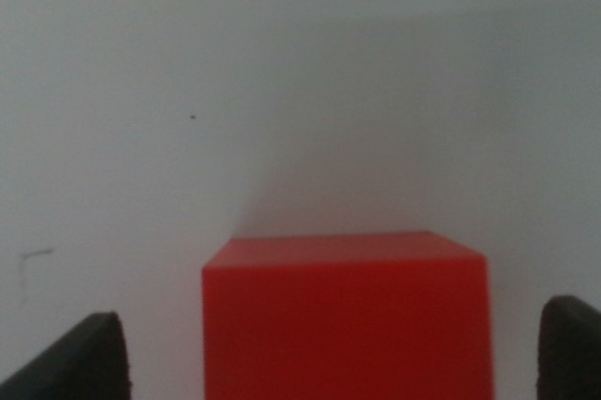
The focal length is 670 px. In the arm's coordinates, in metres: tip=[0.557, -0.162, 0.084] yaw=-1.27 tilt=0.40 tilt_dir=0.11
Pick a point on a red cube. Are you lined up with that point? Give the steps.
Red cube: pixel (348, 339)
Spot straight below the gripper: (325, 326)
Offset right in the image ≈ 0.005 m
Offset up in the image ≈ -0.003 m
Image right, in the arm's axes = (cos(yaw), sin(yaw)) = (cos(-1.27), sin(-1.27)) = (0.296, -0.955)
Image up, in the arm's axes = (-sin(yaw), cos(yaw)) = (0.955, 0.296)
Move = offset right × image right + offset up × image up = 0.005 × (0.296, -0.955) + (-0.003) × (0.955, 0.296) = (-0.001, -0.006) m
New position = tip + move = (0.557, -0.162) + (-0.001, -0.006) = (0.556, -0.168) m
Distance to move = √((-0.001)² + (-0.006)²) = 0.006 m
Lined up (within 0.02 m)? 0.006 < 0.02, so yes
